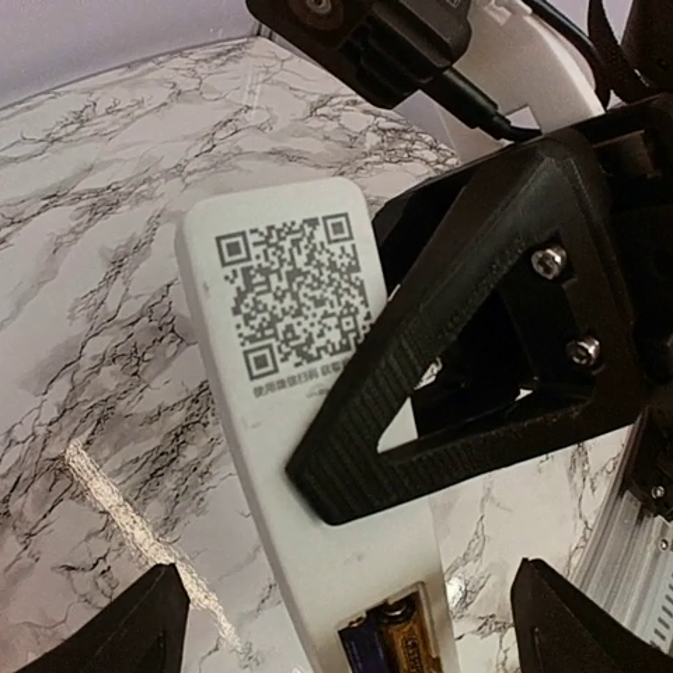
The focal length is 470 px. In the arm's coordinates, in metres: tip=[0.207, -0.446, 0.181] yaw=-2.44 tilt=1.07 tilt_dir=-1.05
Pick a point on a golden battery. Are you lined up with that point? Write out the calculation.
Golden battery: pixel (401, 623)
Going straight down, the gripper lands at: (348, 592)
Offset right in the image: about 0.015 m
Offset up in the image: about -0.007 m
Image right, in the arm's axes = (cos(yaw), sin(yaw)) = (cos(-2.44), sin(-2.44)) = (-0.764, -0.645)
Image up, in the arm's axes = (-sin(yaw), cos(yaw)) = (0.645, -0.764)
Move = offset right * image right + offset up * image up = 0.015 * (-0.764, -0.645) + (-0.007) * (0.645, -0.764) = (-0.016, -0.004) m
New position = tip + move = (0.207, -0.446) + (-0.016, -0.004) = (0.191, -0.450) m
Distance to move = sqrt((-0.016)^2 + (-0.004)^2) = 0.016 m
Lined up (within 0.02 m)? 0.016 < 0.02, so yes
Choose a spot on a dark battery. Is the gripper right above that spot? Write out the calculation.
Dark battery: pixel (361, 638)
Going straight down, the gripper lands at: (348, 592)
Offset right in the image: about 0.004 m
Offset up in the image: about -0.010 m
Image right, in the arm's axes = (cos(yaw), sin(yaw)) = (cos(-2.44), sin(-2.44)) = (-0.764, -0.645)
Image up, in the arm's axes = (-sin(yaw), cos(yaw)) = (0.645, -0.764)
Move = offset right * image right + offset up * image up = 0.004 * (-0.764, -0.645) + (-0.010) * (0.645, -0.764) = (-0.010, 0.005) m
New position = tip + move = (0.207, -0.446) + (-0.010, 0.005) = (0.197, -0.441) m
Distance to move = sqrt((-0.010)^2 + 0.005^2) = 0.011 m
Lined up (within 0.02 m)? 0.011 < 0.02, so yes
